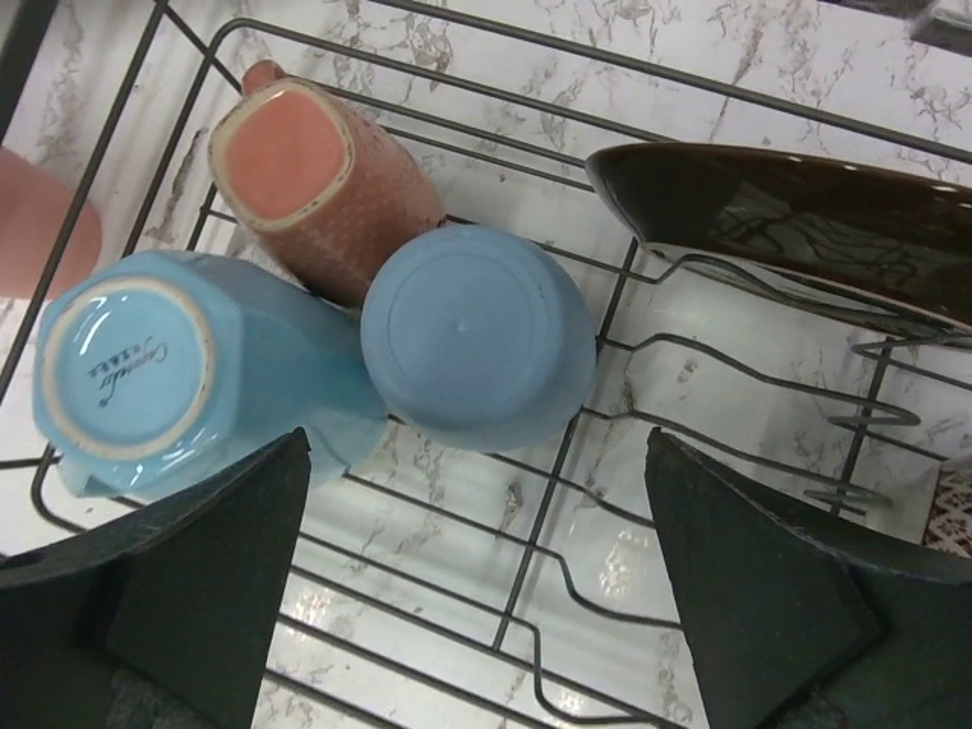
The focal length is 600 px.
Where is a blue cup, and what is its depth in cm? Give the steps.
Location: (477, 327)
Endpoints: (362, 337), (594, 337)
Apparent span = 594 − 362 = 232 px
Physical span ≈ 6.2 cm
Depth = focal length × physical span ÷ apparent span = 600 × 6.2 ÷ 232 = 16.0 cm
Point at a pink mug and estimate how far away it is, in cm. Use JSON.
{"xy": [331, 196], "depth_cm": 17.2}
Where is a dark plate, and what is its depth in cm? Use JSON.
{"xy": [875, 236], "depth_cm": 13.2}
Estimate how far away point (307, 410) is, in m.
0.174
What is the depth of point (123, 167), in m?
0.304
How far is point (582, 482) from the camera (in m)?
0.265
